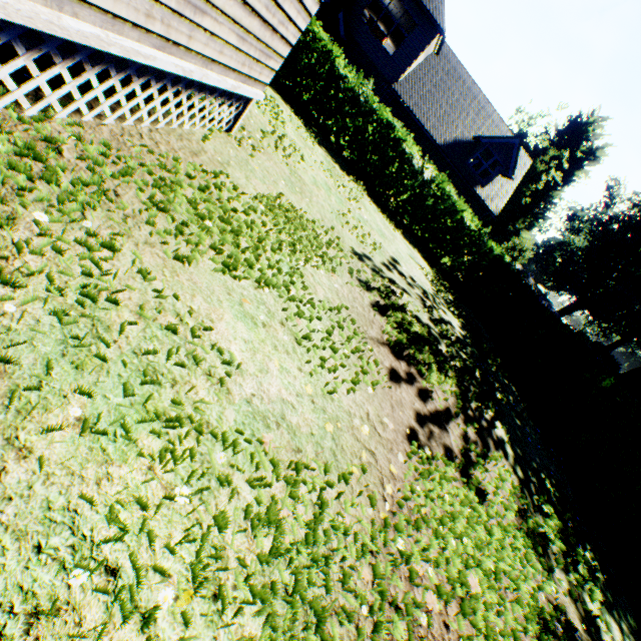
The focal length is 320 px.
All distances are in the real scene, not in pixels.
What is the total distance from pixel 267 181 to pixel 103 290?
4.62 m

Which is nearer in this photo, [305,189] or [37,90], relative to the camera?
[37,90]

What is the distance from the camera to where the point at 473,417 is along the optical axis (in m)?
6.00

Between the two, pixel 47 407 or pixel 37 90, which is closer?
pixel 47 407

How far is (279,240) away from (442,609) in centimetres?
439

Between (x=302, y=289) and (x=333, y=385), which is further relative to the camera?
(x=302, y=289)

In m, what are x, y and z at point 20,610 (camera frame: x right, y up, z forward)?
(-1.19, -1.15, 1.27)

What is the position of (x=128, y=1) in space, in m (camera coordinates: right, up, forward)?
(-1.58, 2.64, 2.65)

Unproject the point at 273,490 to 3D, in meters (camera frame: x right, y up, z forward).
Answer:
(-0.33, -1.21, 2.29)

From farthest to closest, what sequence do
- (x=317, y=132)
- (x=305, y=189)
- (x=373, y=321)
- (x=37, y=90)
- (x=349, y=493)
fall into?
(x=317, y=132)
(x=305, y=189)
(x=373, y=321)
(x=37, y=90)
(x=349, y=493)

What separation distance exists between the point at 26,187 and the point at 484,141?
76.8 ft

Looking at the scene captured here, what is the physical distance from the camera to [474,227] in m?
13.1

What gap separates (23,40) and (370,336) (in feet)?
15.3

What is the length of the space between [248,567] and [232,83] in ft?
18.6

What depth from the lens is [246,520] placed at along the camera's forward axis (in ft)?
6.69

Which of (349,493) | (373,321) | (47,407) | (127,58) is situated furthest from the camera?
(373,321)

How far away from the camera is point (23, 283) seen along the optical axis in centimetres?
181

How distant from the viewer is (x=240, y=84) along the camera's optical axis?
494 centimetres

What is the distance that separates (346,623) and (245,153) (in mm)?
6747

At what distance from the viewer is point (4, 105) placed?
102 inches

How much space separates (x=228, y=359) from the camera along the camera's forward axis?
106 inches

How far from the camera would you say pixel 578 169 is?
47.6 metres

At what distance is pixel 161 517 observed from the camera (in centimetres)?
175
